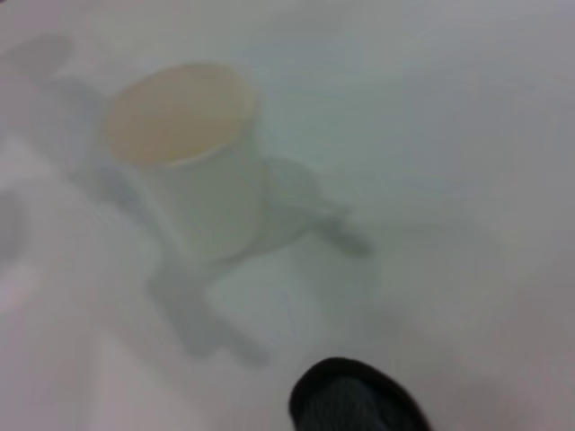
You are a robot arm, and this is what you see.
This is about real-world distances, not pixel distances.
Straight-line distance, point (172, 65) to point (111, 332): 22.7 cm.
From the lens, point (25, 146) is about 38.6 cm away.
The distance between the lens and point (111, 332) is 28.1 cm.
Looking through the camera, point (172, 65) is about 42.4 cm away.
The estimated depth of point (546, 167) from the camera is 30.9 cm.
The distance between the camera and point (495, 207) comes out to 29.6 cm.
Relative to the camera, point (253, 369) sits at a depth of 25.8 cm.
